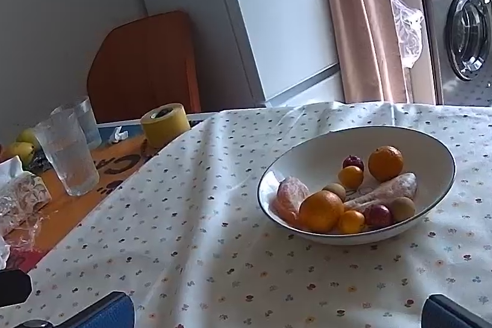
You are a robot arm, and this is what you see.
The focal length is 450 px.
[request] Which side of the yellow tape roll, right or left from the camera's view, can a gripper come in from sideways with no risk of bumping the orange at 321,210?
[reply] left
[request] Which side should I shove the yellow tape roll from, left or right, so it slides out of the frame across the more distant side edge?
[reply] left
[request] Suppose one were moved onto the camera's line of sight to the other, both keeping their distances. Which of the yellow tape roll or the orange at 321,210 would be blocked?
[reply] the yellow tape roll
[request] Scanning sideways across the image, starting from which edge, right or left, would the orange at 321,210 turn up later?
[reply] left
